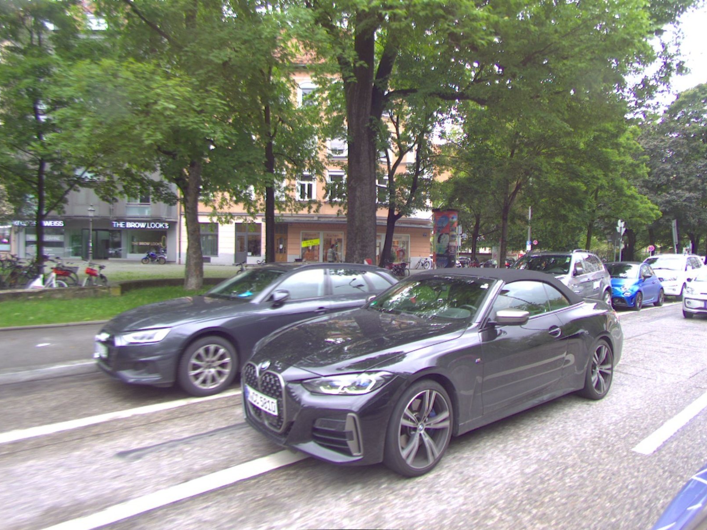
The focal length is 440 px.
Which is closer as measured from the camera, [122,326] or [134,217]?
[122,326]

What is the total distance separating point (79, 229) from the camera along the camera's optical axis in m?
37.2

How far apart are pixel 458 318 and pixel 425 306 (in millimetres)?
409

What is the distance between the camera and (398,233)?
3705 cm

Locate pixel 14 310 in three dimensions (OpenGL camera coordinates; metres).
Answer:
(-6.69, -0.86, -8.68)

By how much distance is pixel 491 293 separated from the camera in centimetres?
399

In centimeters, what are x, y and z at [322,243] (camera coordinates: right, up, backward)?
(-248, 168, -3509)

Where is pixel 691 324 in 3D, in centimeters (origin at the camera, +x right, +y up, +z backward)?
(789, -134, -1023)

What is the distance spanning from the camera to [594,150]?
18461 mm

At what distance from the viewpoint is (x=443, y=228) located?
2504 cm

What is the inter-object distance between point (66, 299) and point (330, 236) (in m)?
24.9

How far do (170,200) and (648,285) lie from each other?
16.5 m

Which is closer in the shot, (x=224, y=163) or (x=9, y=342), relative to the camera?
(x=9, y=342)

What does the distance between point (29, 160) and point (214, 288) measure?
1264 cm

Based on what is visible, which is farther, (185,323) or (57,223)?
(57,223)

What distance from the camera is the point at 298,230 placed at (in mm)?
35172

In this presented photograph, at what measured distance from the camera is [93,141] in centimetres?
864

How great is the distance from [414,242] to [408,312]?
109 ft

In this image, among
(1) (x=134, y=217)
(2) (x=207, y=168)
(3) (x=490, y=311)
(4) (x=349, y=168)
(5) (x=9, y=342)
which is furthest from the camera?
(1) (x=134, y=217)

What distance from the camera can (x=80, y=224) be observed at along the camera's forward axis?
35727 mm

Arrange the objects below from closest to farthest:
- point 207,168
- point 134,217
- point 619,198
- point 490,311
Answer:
point 490,311 < point 207,168 < point 619,198 < point 134,217

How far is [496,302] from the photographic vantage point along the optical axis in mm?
3845

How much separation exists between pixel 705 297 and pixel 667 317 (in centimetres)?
101
